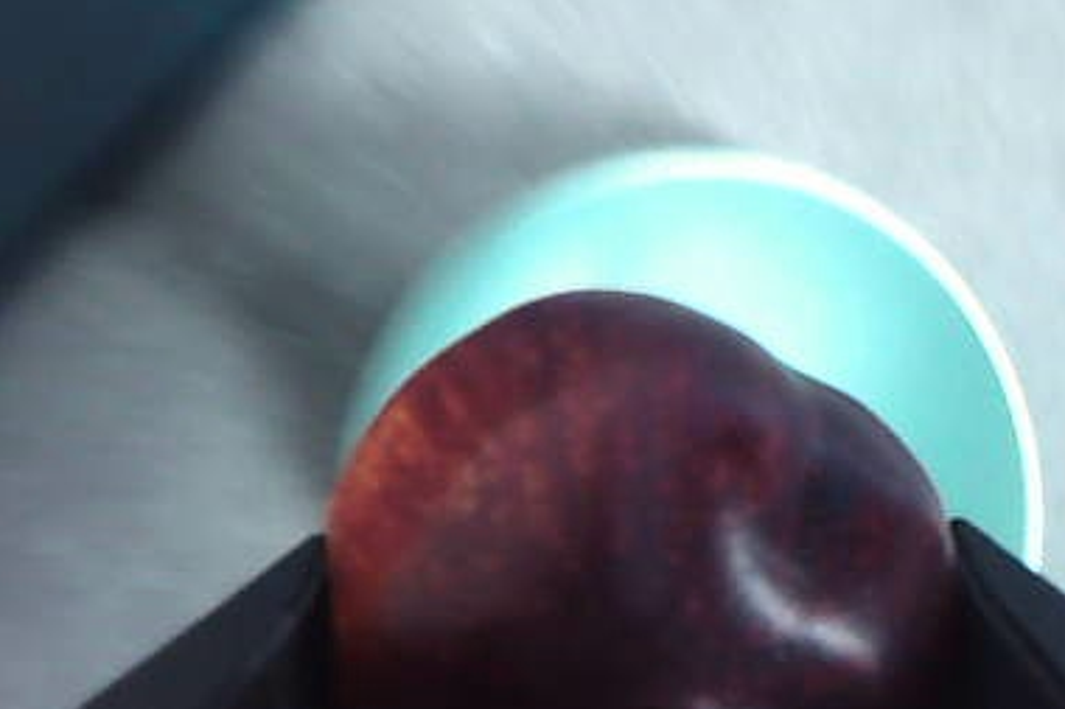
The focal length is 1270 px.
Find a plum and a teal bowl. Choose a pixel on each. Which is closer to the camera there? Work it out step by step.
Plum: pixel (646, 606), depth ≈ 9.6 cm
Teal bowl: pixel (746, 236), depth ≈ 25.5 cm
Comparison: 9.6 < 25.5
Answer: plum
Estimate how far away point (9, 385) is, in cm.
25.5
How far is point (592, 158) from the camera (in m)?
0.28
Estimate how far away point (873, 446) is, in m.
0.11
